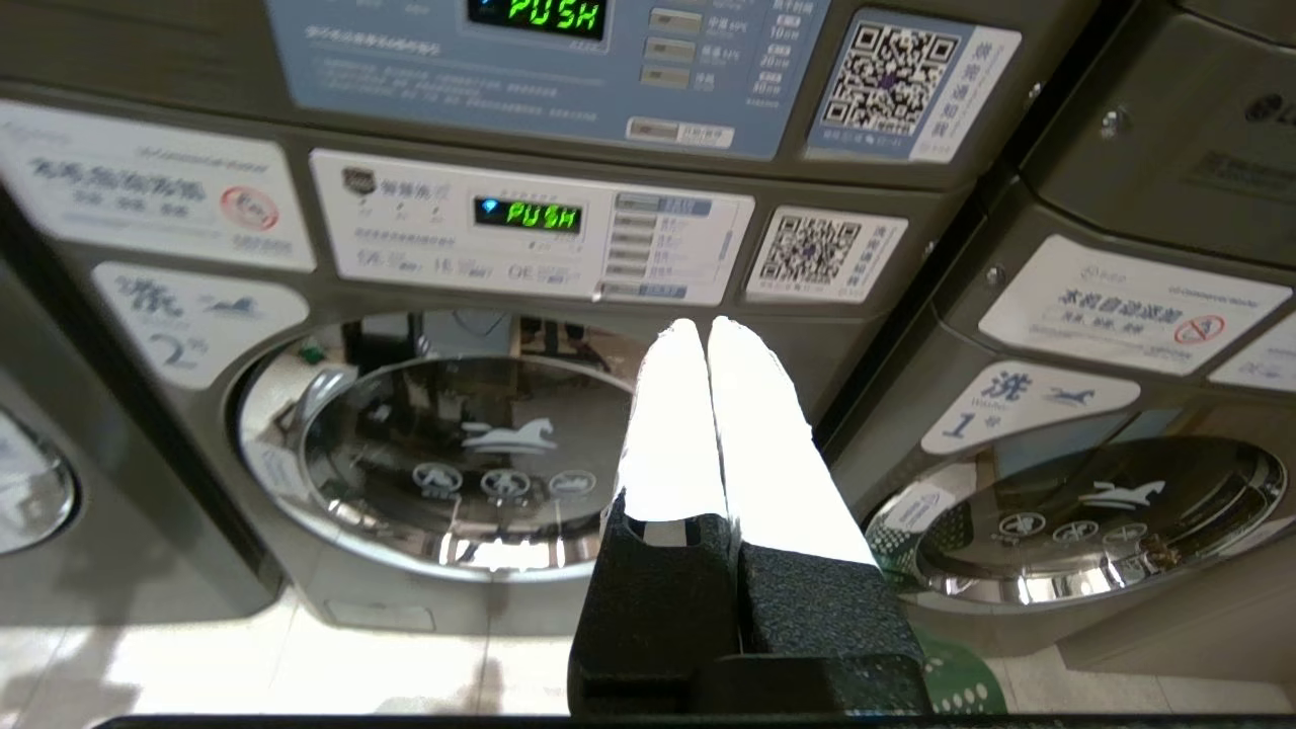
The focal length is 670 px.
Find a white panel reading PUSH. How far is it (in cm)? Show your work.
Position in the image: (530, 215)
Endpoints: (325, 213), (735, 257)
Span in the image = sqrt((735 - 325)**2 + (257 - 213)**2) = 412 px
Actual span ~ 27.6 cm
Distance = focal length * actual span / span in the image = 670 * 27.6 / 412 = 44.9 cm
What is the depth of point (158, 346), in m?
0.54
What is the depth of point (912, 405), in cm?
64.5
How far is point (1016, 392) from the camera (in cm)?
60.0
